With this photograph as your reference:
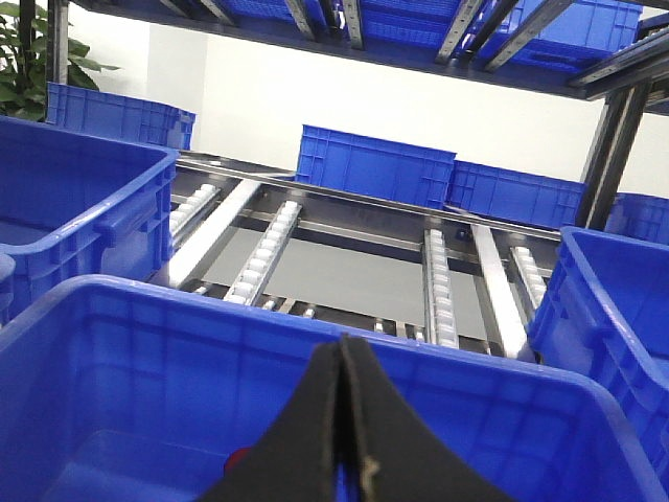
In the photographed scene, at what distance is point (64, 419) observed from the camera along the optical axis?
42.6cm

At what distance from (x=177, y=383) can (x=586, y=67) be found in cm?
179.0

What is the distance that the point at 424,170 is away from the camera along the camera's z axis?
1406 millimetres

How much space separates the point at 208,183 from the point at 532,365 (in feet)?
2.689

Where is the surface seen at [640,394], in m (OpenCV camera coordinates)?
(0.261, 0.131, 0.438)

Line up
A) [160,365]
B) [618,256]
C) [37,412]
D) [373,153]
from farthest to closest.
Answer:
[373,153] > [618,256] > [160,365] > [37,412]

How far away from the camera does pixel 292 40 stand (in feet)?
6.319

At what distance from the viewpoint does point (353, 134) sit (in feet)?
4.613

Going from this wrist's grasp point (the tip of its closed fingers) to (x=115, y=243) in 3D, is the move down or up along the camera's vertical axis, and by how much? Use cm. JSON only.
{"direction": "up", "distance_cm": 2.8}

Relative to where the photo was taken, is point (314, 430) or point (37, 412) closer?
point (314, 430)

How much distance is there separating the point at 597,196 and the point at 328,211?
43.32 inches

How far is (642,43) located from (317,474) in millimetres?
1654

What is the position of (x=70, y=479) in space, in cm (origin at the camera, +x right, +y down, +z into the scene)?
(-21.5, 19.8, 42.9)

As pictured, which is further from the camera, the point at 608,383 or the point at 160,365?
the point at 608,383

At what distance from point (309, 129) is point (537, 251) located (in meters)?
0.682

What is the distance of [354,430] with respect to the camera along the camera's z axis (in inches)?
3.37

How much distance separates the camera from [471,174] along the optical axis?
68.28 inches

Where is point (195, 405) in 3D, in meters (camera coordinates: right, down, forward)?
(-0.118, 0.145, 0.451)

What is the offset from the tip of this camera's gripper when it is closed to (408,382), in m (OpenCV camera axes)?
(0.058, 0.081, 0.292)

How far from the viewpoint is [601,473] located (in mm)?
356

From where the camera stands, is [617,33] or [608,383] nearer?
[608,383]

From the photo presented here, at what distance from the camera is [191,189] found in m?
1.081

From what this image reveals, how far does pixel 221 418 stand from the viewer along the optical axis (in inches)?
17.86

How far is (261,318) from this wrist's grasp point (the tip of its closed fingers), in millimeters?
294

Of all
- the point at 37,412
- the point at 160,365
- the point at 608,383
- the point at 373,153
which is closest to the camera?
the point at 37,412

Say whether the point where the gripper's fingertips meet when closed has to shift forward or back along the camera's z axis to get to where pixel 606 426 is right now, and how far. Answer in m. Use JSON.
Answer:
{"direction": "forward", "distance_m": 0.245}

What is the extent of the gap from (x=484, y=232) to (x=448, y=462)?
100.5 centimetres
